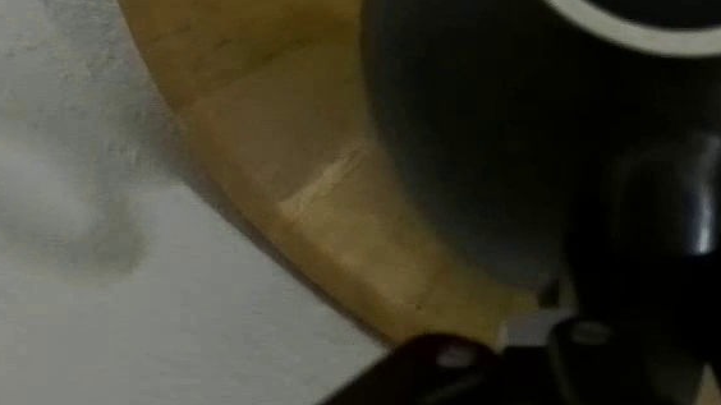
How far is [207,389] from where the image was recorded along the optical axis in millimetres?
301

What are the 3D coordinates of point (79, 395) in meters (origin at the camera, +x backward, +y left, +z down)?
(-0.293, 0.082, 0.057)

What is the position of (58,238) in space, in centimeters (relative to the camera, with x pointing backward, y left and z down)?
(-31.1, 9.4, 1.1)

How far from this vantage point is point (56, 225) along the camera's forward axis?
313 mm

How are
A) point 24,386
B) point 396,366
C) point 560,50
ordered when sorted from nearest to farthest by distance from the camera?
point 396,366
point 560,50
point 24,386

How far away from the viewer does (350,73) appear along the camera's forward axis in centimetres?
31.8

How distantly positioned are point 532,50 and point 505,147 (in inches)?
0.70

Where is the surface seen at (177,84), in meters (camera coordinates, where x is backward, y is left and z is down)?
(-0.309, 0.057, -0.038)

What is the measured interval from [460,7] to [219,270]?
18.8 cm

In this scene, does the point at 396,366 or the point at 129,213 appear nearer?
the point at 396,366

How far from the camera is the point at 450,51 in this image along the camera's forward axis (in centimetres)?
15.2

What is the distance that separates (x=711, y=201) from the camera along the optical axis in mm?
143

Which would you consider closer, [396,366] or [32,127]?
[396,366]

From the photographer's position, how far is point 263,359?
1.012 ft

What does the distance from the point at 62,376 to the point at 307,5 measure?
0.139m

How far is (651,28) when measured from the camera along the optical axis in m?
0.137

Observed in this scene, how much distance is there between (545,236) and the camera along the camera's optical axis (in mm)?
158

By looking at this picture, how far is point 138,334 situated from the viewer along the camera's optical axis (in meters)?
0.304

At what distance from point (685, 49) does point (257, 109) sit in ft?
0.636

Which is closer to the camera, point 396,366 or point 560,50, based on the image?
point 396,366

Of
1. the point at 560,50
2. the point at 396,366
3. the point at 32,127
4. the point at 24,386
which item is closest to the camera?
the point at 396,366

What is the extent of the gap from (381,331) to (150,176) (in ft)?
0.313

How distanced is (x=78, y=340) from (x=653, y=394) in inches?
9.05
